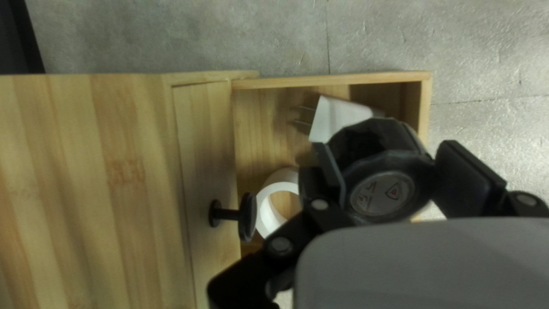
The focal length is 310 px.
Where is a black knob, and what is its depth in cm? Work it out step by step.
Location: (247, 217)
Edges: (208, 211), (256, 218)
Size in pixels = √((256 − 208)² + (218 − 211)²) = 49 px
Real size ≈ 2.9 cm
Distance = focal length × real size / size in pixels = 310 × 2.9 / 49 = 18.3 cm
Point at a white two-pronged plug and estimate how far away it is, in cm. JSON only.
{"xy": [337, 117], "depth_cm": 26.1}
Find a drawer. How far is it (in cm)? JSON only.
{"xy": [425, 106], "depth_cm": 19.8}
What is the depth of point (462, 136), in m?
0.262
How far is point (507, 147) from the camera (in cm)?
25.6
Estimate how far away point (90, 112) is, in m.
0.143
